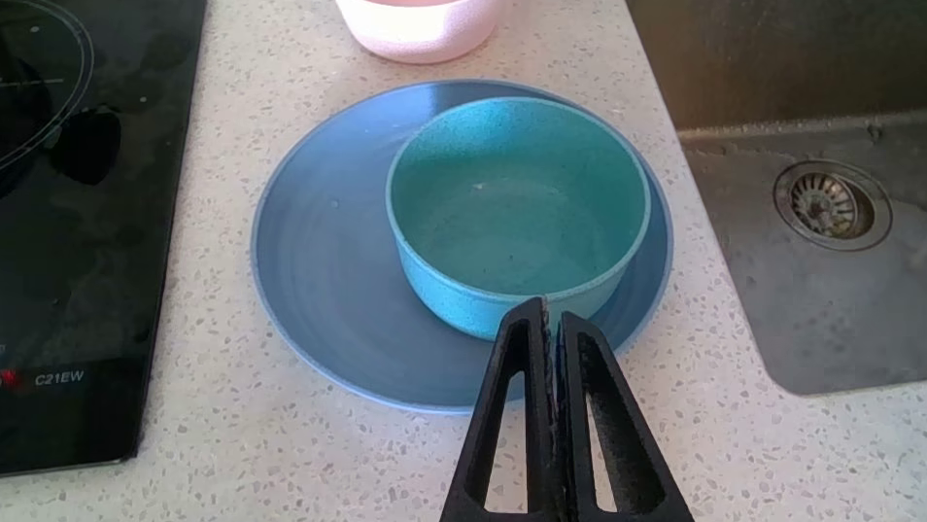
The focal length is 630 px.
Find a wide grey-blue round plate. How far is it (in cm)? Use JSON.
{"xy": [350, 316], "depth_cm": 28.6}
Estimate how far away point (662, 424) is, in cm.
27.4
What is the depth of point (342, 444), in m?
0.266
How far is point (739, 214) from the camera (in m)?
0.615
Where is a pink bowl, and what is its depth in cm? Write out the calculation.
Pixel: (419, 29)
Edge pixels: (350, 29), (494, 29)
Span in the image = 494 - 350 = 144 px
Actual span ≈ 8.9 cm
Depth = focal length * actual span / span in the image = 630 * 8.9 / 144 = 38.9 cm
